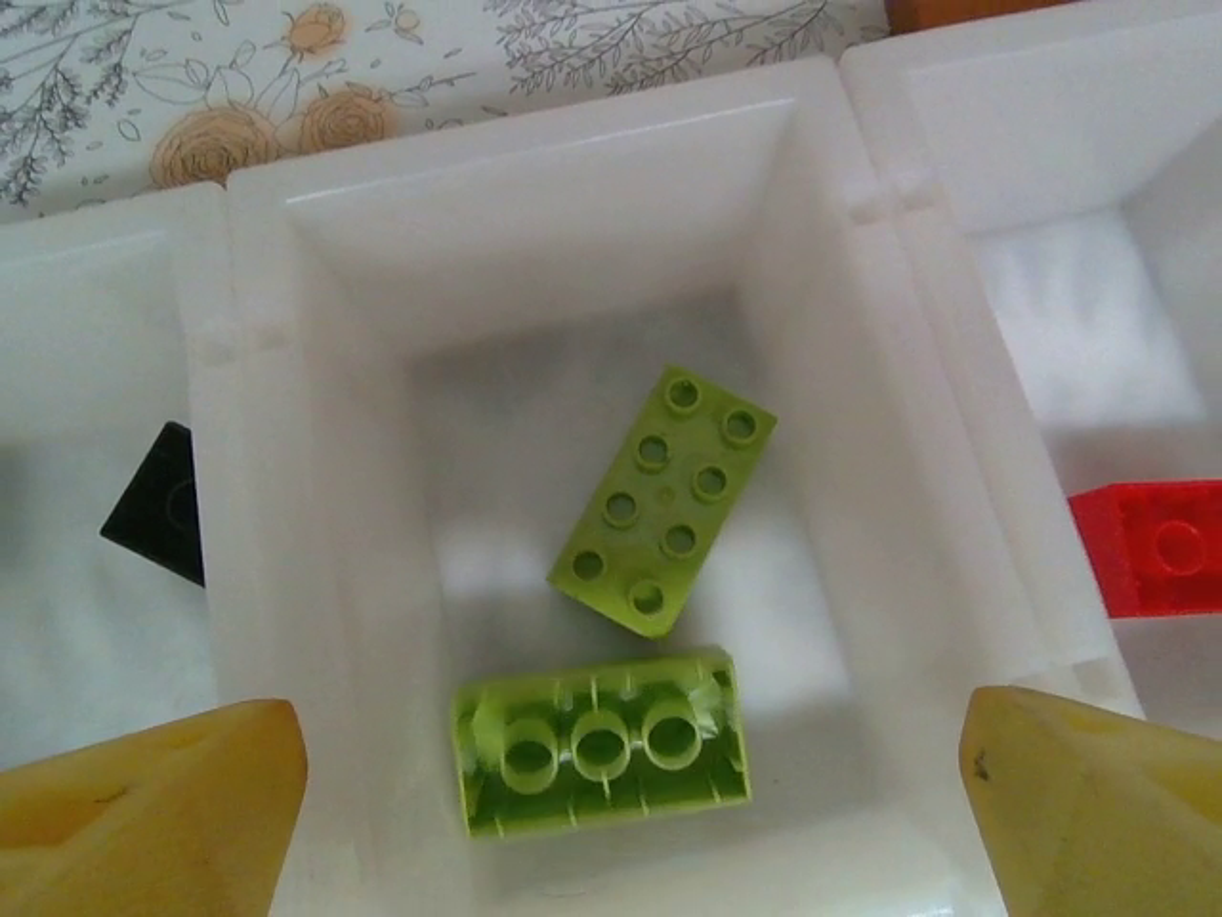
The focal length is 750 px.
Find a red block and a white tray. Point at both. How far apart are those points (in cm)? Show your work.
Red block: pixel (1152, 549), depth ~ 17.6 cm
White tray: pixel (869, 440), depth ~ 14.6 cm
Difference in the image plane ~ 8.3 cm
Depth difference = 17.6 - 14.6 = 3.0 cm
Total distance = sqrt(difference in the image plane**2 + depth difference**2) = sqrt(8.3**2 + 3.0**2) = 8.8 cm
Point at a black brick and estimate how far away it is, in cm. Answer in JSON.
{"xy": [157, 503], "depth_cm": 18.0}
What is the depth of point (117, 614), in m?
0.20
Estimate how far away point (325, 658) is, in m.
0.12
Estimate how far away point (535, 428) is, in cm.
20.6
